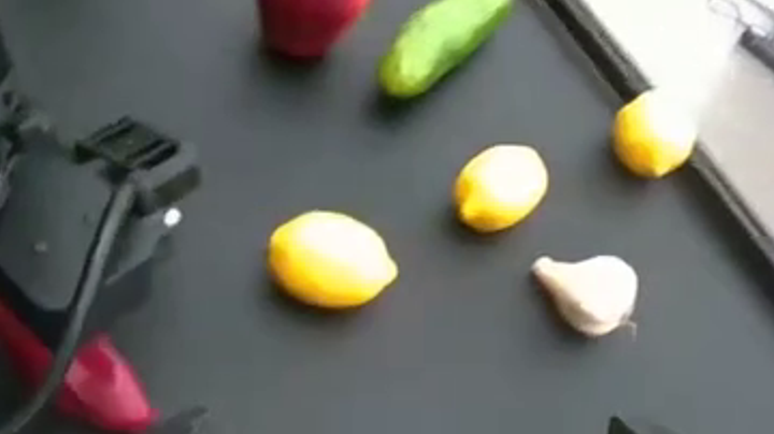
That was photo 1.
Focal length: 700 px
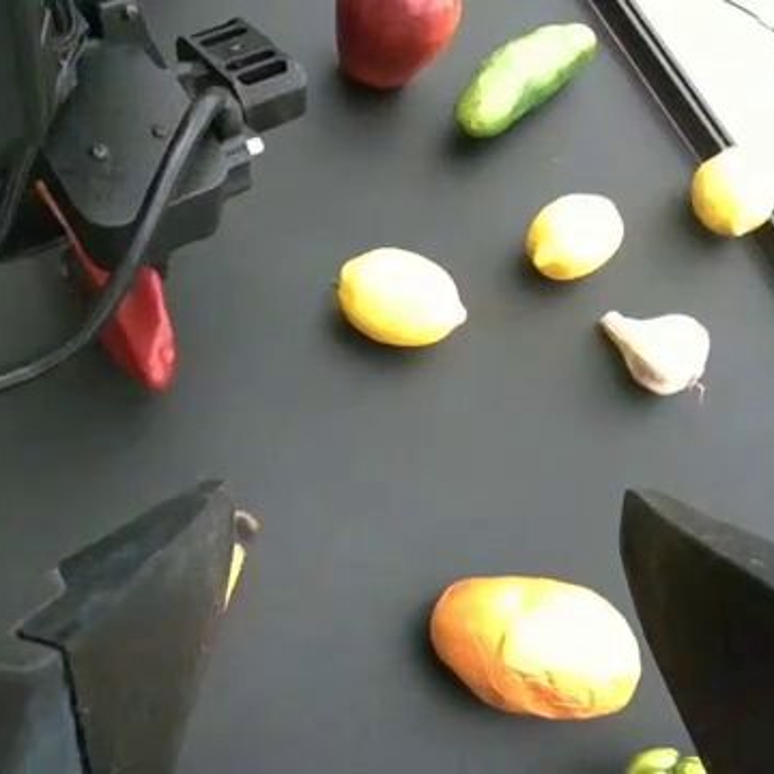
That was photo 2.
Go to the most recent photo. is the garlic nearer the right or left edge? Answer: right
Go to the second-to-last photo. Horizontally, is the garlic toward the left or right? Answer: right
